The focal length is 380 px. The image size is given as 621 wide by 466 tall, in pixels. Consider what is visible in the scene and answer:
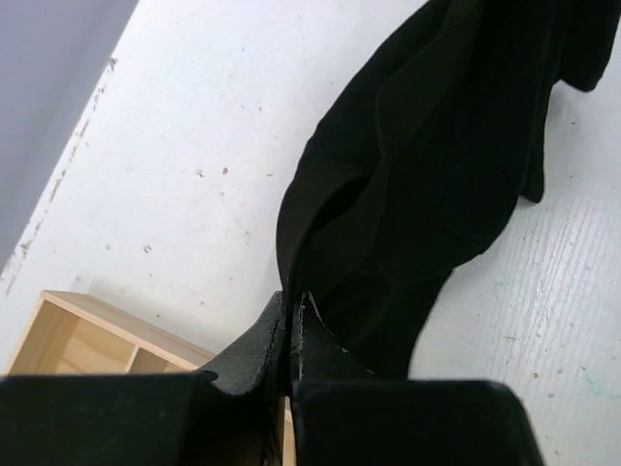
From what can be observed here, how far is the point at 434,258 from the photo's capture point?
0.955ft

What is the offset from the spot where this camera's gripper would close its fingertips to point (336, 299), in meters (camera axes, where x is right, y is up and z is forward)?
(0.023, -0.024, 0.143)

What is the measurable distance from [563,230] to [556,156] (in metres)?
0.061

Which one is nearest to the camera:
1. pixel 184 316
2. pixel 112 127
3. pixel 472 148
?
pixel 472 148

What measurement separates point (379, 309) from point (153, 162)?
0.898ft

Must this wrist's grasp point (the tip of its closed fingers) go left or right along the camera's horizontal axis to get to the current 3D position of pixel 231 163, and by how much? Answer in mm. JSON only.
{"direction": "left", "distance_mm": 75}

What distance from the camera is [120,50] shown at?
0.442 metres

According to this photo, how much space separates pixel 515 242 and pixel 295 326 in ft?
0.809

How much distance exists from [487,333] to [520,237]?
79 mm

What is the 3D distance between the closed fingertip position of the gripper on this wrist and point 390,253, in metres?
0.156

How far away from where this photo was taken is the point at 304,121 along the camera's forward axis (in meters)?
0.361

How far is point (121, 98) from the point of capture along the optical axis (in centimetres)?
42.3

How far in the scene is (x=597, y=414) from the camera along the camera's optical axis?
0.832 feet

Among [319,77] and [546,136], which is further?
[319,77]

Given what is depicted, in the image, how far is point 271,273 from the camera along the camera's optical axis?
33.2 centimetres

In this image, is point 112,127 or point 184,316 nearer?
point 184,316

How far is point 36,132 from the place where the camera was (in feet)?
1.385

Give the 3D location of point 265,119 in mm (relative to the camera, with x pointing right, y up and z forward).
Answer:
(-51, 115, 372)

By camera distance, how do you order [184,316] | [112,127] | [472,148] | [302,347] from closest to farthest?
[302,347]
[472,148]
[184,316]
[112,127]

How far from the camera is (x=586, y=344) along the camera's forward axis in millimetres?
265

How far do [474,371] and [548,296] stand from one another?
7.8cm

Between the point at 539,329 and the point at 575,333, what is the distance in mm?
23

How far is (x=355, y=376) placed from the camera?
0.075m

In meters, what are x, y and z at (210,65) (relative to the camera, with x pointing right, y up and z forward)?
(-0.115, 0.184, 0.406)

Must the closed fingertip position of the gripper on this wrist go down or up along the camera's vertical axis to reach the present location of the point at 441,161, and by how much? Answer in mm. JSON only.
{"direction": "up", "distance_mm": 80}

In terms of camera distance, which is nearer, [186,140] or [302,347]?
[302,347]

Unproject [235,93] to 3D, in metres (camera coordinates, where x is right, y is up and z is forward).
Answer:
(-0.084, 0.147, 0.389)
